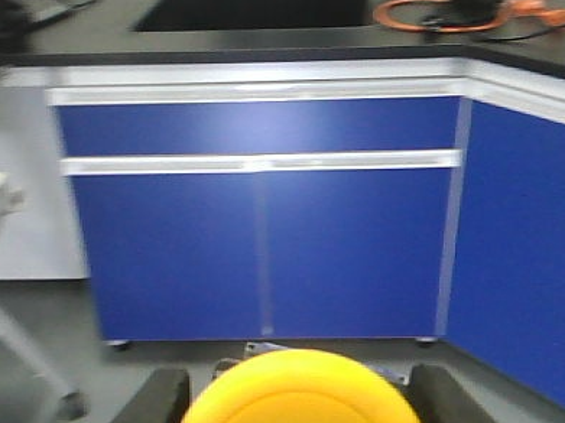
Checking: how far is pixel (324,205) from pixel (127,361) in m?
0.63 m.
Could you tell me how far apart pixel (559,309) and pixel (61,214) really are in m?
1.07 m.
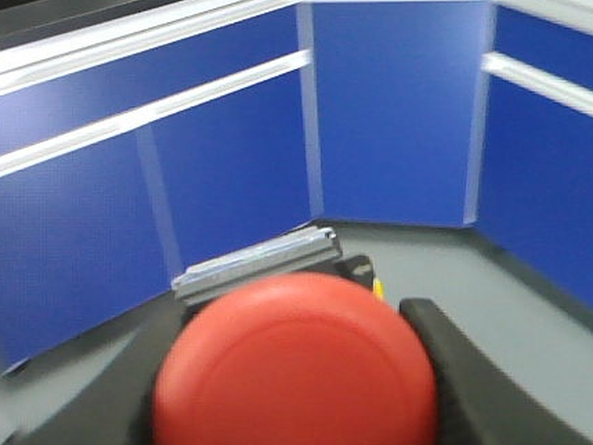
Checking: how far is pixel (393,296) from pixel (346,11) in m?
0.66 m.
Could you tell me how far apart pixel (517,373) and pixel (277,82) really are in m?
0.78 m.
